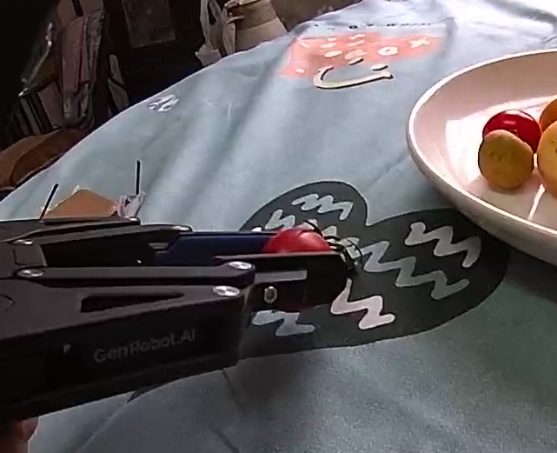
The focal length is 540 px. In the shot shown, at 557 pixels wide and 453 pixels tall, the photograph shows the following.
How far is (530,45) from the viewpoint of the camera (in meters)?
0.427

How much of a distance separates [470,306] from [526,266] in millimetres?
34

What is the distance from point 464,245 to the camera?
0.230m

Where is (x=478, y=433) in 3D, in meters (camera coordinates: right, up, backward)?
(0.062, -0.064, -0.150)

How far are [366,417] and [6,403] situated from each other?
0.383 feet

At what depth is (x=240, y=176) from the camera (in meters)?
0.349

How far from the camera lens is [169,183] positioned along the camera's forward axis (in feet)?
1.235

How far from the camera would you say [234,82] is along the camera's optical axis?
522 mm

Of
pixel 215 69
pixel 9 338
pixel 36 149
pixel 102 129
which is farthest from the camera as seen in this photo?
pixel 36 149

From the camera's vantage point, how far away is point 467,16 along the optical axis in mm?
561

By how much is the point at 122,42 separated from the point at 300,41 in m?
1.620

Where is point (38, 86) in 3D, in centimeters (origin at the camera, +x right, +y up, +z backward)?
(-133.0, 79.7, -264.0)

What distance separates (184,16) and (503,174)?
1.579m

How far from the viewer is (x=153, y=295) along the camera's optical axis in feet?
0.402

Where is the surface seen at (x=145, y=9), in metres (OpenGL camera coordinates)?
(-0.505, 0.770, -1.756)

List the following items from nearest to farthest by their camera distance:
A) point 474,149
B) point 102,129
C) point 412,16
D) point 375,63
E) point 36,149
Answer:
1. point 474,149
2. point 375,63
3. point 102,129
4. point 412,16
5. point 36,149

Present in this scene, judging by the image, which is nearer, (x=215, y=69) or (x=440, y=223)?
(x=440, y=223)

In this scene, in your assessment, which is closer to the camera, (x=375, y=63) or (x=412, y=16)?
(x=375, y=63)

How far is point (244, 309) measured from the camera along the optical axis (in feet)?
0.416

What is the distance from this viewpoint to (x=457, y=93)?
31.3 centimetres

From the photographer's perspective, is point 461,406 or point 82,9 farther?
point 82,9

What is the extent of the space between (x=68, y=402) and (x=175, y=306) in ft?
0.106

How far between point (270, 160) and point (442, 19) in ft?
1.040
